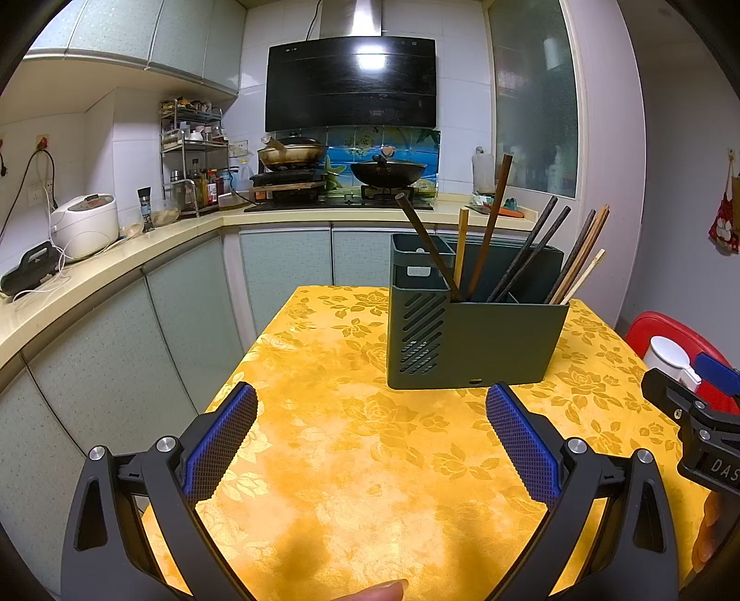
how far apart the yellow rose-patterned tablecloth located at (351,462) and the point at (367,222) 841 millimetres
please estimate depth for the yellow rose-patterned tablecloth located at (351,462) 228 millimetres
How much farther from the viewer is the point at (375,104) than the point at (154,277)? 481 millimetres
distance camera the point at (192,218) 991 millimetres
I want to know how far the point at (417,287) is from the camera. 272 millimetres
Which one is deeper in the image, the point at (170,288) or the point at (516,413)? the point at (170,288)
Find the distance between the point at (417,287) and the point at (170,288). 767 millimetres
